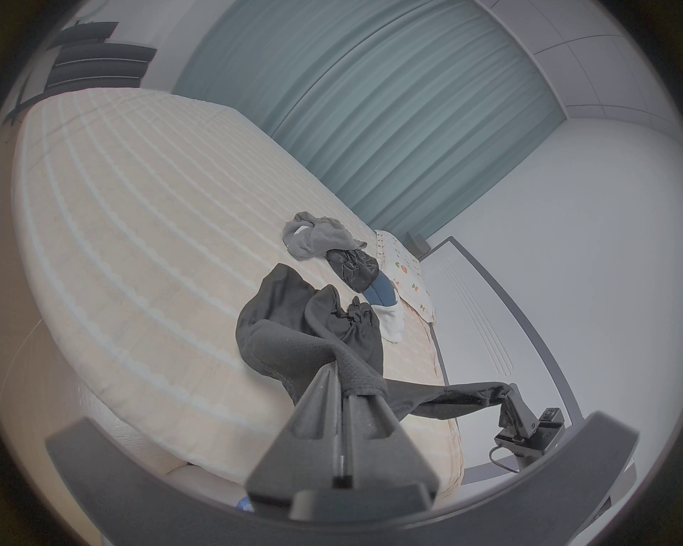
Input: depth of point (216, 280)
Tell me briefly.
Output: In this image, the depth of point (216, 280) is roughly 29.5 cm.
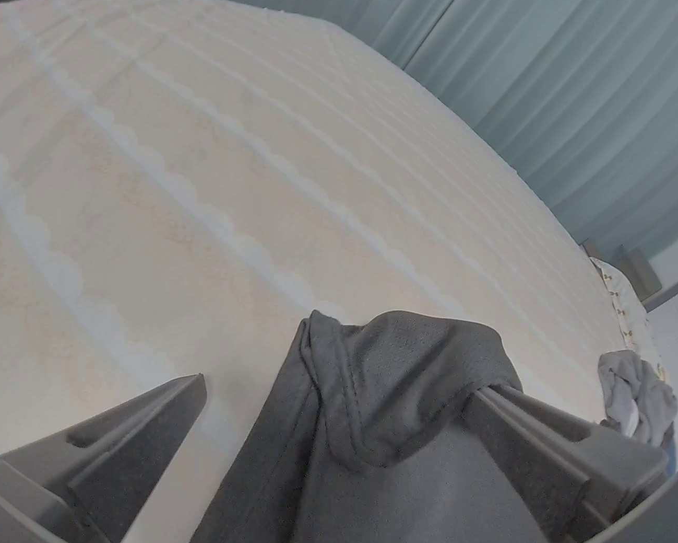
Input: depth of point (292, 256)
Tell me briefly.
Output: In this image, the depth of point (292, 256) is roughly 15.1 cm.
